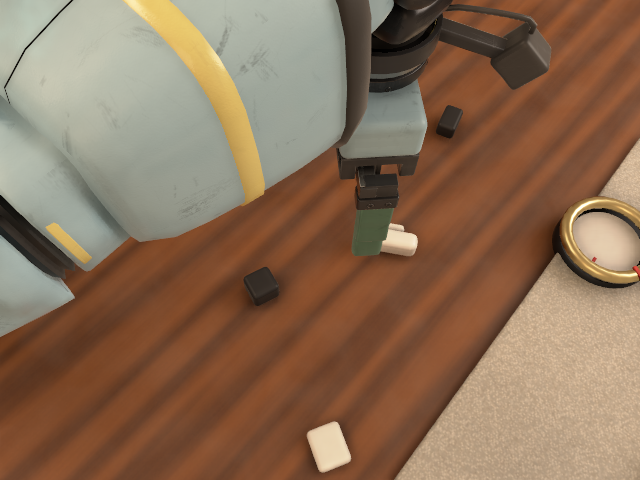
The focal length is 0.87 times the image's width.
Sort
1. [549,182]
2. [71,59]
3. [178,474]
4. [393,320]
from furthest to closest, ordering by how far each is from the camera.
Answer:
[549,182], [393,320], [178,474], [71,59]

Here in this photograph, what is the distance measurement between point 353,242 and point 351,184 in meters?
0.192

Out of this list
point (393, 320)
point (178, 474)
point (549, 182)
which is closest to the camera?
point (178, 474)

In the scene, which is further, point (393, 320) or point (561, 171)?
point (561, 171)

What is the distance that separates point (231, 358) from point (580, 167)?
1.365 ft

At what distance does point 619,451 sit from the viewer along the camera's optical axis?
1.486 feet

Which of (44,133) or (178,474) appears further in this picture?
(178,474)

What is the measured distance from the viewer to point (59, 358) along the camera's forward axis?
1.591 ft

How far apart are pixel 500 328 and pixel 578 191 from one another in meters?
0.185

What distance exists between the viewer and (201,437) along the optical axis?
0.457 m

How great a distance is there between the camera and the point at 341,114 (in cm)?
22.1

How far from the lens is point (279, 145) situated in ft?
0.674

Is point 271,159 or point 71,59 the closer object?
point 71,59

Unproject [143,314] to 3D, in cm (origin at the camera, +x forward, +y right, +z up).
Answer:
(50.6, -16.0, -6.7)

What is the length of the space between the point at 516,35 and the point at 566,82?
1.333ft

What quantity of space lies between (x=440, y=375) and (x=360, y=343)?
2.93 inches

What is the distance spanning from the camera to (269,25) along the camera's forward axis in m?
0.168

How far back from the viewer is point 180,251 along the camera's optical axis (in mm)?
538

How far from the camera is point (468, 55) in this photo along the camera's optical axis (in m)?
0.679

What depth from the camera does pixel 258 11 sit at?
0.544ft

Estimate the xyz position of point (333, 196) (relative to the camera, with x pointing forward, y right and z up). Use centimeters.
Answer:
(57.4, 1.4, 4.5)

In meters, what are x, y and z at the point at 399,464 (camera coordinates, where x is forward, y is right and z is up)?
(0.451, 0.064, -0.181)

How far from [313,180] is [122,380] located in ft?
0.870
